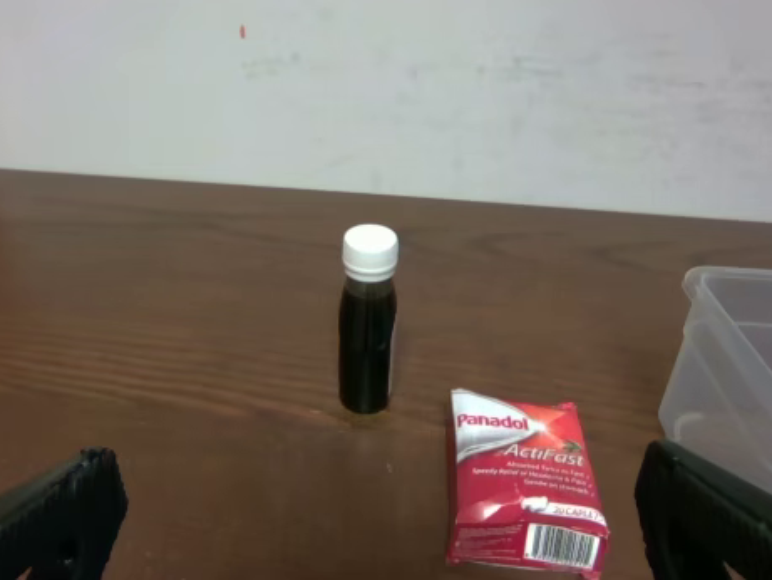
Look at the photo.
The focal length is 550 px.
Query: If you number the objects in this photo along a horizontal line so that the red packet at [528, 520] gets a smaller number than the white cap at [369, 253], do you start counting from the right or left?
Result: right
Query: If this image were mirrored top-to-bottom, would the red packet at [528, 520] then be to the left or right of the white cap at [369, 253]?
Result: right
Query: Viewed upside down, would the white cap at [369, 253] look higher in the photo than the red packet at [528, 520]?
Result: no
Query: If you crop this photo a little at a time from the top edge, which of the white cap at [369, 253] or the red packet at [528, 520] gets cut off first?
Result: the white cap
